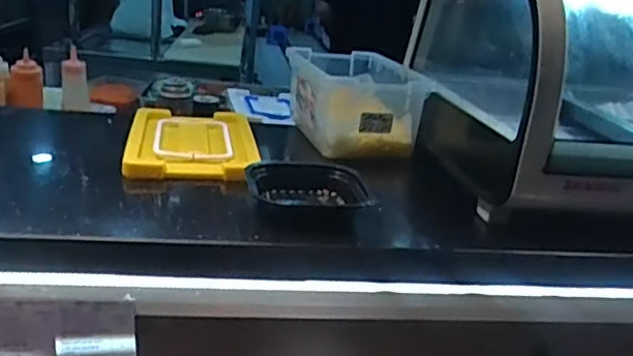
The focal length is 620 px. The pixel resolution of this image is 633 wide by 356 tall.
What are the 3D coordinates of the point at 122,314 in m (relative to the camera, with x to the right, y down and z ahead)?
(-0.201, 0.141, 0.639)

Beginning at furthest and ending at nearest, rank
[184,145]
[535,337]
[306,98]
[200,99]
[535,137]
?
[200,99]
[306,98]
[184,145]
[535,337]
[535,137]

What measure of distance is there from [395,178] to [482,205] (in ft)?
0.91

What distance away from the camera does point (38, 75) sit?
1226 millimetres

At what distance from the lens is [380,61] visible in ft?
3.40

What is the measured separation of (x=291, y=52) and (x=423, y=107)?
0.27 meters

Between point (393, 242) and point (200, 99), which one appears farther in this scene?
point (200, 99)

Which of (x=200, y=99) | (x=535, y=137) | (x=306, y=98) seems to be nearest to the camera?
(x=535, y=137)

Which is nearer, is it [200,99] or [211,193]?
[211,193]

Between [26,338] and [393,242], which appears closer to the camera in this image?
[26,338]

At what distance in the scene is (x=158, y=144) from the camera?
82.1 cm

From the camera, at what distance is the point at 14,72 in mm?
1188

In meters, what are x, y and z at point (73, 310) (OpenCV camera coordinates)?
(-0.251, 0.138, 0.640)

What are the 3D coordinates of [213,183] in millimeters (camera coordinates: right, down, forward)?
(-125, 7, 750)

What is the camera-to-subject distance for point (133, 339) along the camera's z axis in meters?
0.64

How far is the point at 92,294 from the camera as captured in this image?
615 mm

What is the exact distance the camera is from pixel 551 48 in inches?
23.25

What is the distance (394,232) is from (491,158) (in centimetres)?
37.1

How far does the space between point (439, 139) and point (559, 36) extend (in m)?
0.30

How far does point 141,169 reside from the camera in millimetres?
737

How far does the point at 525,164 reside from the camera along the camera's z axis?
62.6 cm

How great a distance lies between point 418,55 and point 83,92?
2.210ft

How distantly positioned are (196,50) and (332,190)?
6.594 ft
